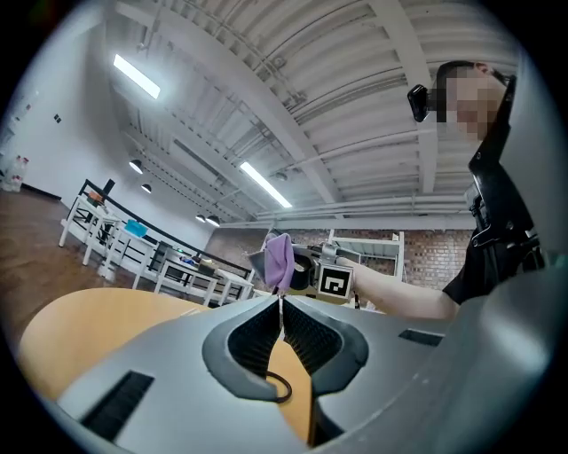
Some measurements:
**What size is the purple cloth near (x=279, y=253) along its longest edge?**
10.8 centimetres.

**Is the purple cloth near (x=279, y=253) small enough across to fit a 3.2 centimetres opening?**
No.

**Estimate the distance from the camera to the purple cloth near (x=279, y=253).**
27.0 centimetres.

